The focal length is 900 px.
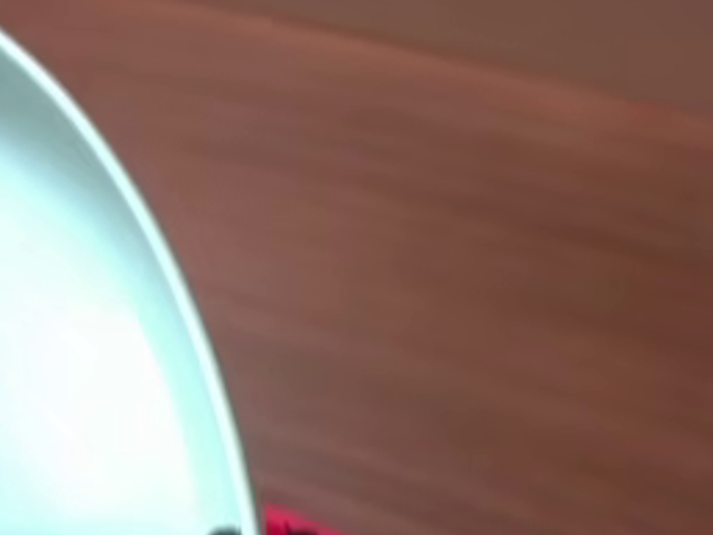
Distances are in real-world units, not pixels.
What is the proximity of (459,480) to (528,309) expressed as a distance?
0.079 meters

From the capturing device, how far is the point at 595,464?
1.066ft

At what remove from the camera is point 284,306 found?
36.8cm

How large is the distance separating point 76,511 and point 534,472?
240mm

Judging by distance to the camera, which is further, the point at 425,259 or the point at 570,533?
the point at 425,259

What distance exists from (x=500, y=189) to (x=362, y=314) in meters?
0.090

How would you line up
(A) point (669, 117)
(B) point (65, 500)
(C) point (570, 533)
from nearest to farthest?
1. (B) point (65, 500)
2. (C) point (570, 533)
3. (A) point (669, 117)

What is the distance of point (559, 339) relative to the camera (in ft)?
1.170

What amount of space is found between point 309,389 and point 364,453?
3.3 centimetres

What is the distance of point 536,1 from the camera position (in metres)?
0.415

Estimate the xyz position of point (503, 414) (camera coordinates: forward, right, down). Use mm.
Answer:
(337, 52, 53)

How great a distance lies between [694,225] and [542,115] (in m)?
0.088

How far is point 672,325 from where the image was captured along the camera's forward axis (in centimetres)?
35.9

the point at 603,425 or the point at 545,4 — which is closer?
the point at 603,425

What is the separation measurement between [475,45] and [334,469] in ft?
0.752

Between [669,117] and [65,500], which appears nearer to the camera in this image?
[65,500]

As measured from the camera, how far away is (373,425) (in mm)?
335

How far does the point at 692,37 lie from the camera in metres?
0.400

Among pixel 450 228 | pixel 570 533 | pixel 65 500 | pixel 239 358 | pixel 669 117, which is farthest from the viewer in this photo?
pixel 669 117

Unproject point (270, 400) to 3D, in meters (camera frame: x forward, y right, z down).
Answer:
(0.342, -0.033, 0.050)

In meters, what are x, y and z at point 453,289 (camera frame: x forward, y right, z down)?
(0.372, 0.038, 0.009)

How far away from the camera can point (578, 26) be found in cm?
41.7

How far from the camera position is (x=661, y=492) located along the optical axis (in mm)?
319
